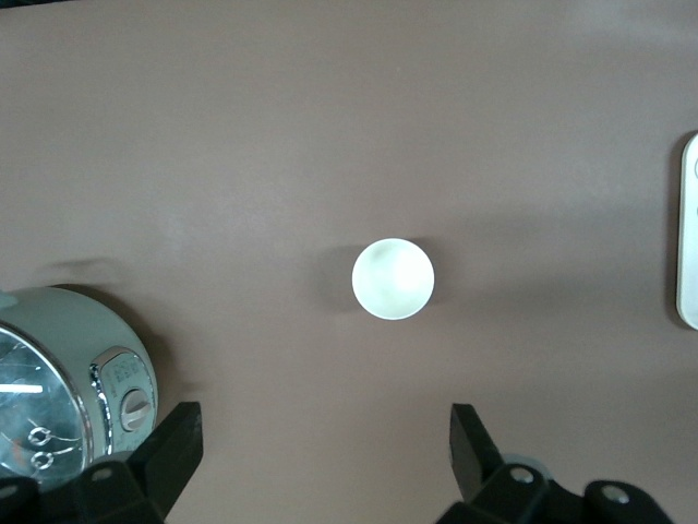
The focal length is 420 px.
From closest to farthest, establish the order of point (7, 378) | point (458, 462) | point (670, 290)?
point (458, 462), point (7, 378), point (670, 290)

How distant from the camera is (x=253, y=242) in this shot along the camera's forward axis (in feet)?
1.602

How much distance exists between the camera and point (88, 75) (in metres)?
0.478

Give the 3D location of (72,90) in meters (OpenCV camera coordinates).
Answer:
(-0.321, -0.203, 0.481)

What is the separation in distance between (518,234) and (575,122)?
5.28 inches

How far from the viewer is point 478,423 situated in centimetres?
13.4

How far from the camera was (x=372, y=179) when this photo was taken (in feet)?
1.558

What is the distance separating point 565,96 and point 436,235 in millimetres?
203

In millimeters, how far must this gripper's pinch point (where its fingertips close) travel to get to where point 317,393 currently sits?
351

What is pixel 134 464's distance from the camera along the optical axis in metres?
0.116

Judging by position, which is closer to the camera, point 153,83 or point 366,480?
point 153,83

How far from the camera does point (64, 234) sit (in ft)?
1.634

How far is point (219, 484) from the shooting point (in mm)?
520

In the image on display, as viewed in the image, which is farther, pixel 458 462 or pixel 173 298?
pixel 173 298

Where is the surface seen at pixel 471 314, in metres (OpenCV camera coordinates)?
(0.137, 0.055, 0.484)

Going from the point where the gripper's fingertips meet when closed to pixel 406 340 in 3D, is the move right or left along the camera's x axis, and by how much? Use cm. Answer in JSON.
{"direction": "right", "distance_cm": 7.3}

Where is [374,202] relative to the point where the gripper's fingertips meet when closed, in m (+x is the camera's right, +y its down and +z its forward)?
(0.035, -0.134, 0.313)

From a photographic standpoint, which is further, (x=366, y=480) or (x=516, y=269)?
(x=366, y=480)

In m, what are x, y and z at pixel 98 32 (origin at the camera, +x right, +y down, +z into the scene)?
(-0.286, -0.265, 0.473)

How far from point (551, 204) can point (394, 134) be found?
191mm

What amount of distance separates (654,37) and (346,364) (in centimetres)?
48.8

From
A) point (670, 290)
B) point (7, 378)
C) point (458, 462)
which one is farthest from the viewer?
point (670, 290)

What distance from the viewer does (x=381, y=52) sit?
1.511ft

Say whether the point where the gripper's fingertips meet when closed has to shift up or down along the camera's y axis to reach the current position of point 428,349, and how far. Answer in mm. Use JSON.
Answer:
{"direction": "down", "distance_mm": 34}

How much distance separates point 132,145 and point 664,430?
2.289 feet

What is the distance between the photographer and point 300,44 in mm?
464

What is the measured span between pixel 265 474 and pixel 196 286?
24.4 cm
